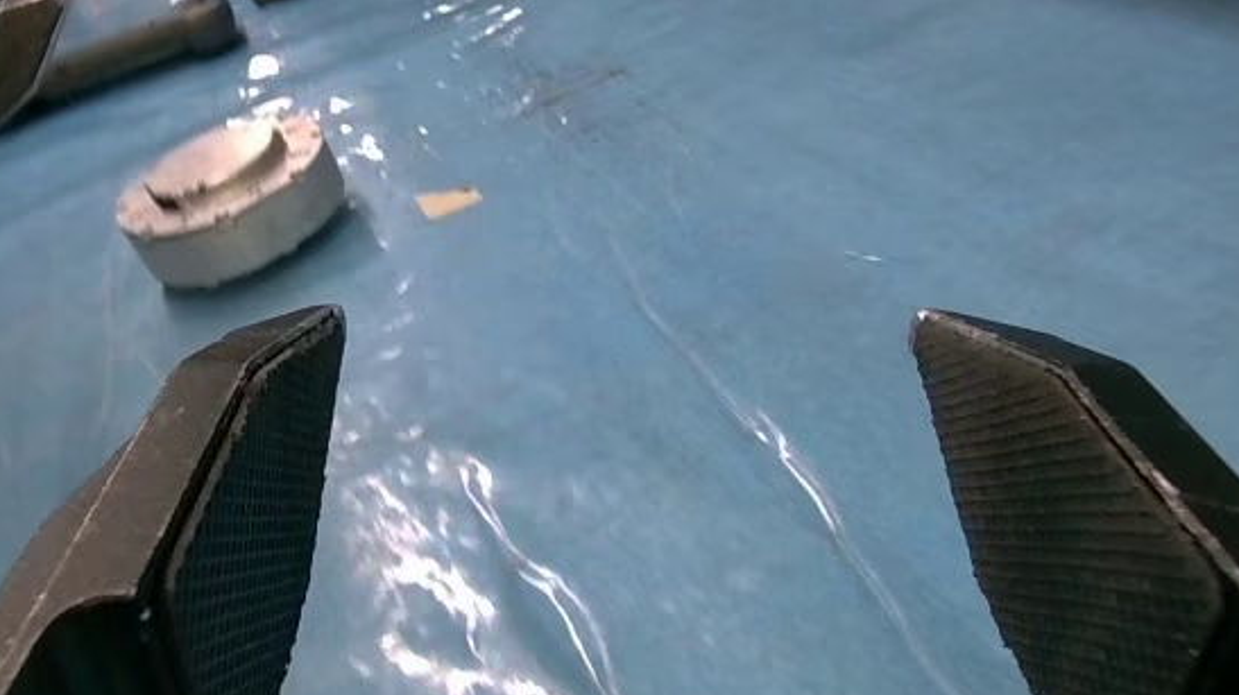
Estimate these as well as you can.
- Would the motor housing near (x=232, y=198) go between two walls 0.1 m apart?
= yes
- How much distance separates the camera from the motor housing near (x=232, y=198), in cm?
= 33.1
